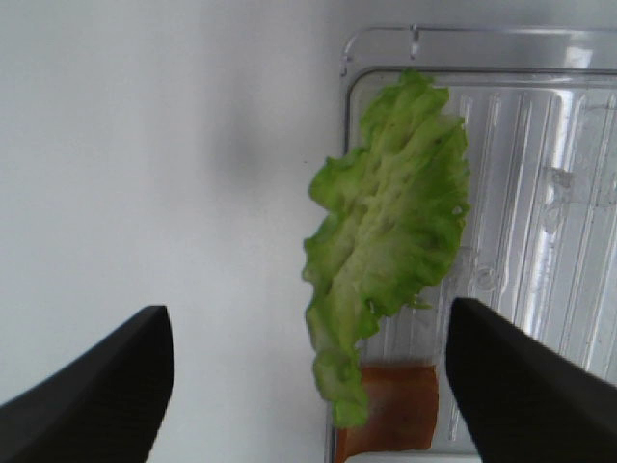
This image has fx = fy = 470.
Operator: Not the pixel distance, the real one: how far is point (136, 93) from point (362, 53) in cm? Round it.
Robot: 9 cm
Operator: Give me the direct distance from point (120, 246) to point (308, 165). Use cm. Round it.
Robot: 9 cm
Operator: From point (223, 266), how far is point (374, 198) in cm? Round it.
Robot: 8 cm
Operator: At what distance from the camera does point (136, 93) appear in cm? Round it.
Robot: 19 cm
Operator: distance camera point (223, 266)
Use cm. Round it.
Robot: 20 cm
